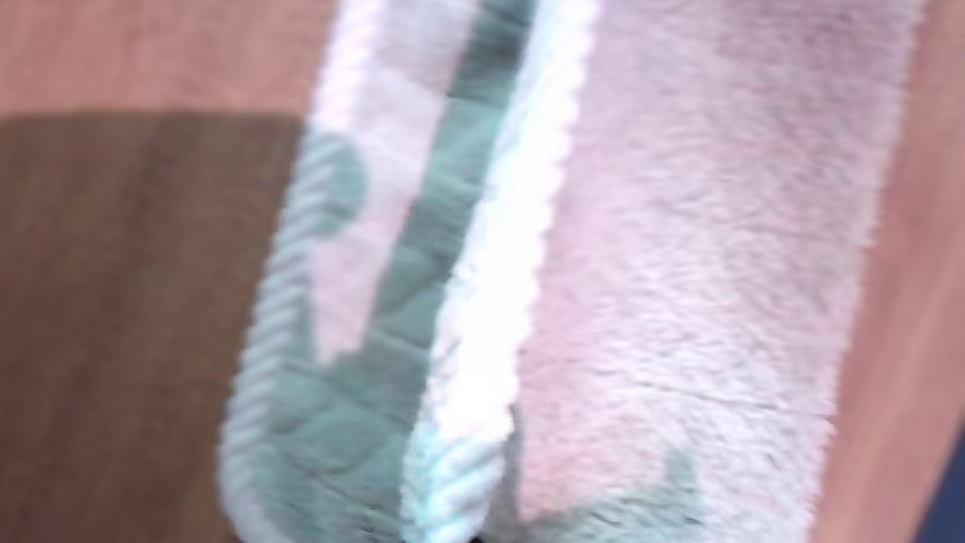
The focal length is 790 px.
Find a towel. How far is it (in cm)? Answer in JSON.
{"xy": [705, 236], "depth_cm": 19.3}
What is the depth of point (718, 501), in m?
0.20
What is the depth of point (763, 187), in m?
0.20
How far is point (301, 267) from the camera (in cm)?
19.5
